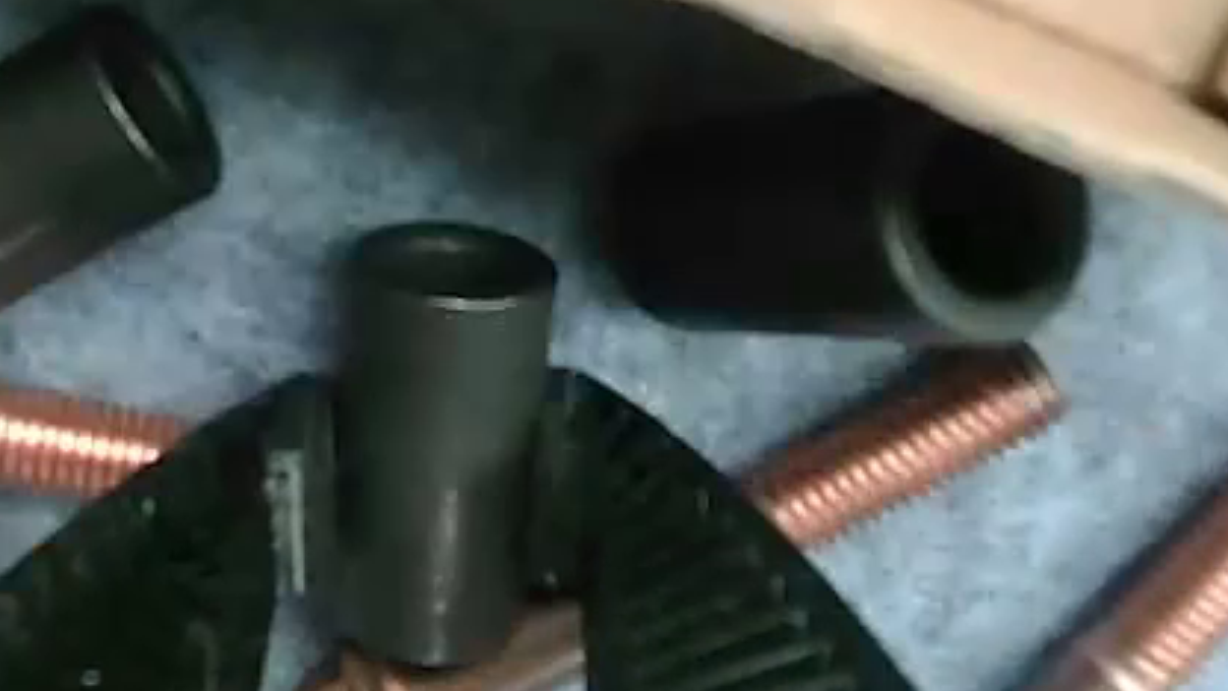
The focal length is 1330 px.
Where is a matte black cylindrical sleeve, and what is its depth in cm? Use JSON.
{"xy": [854, 211], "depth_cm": 8.5}
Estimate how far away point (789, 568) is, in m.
0.10
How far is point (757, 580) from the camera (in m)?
0.10
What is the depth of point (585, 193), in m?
0.12
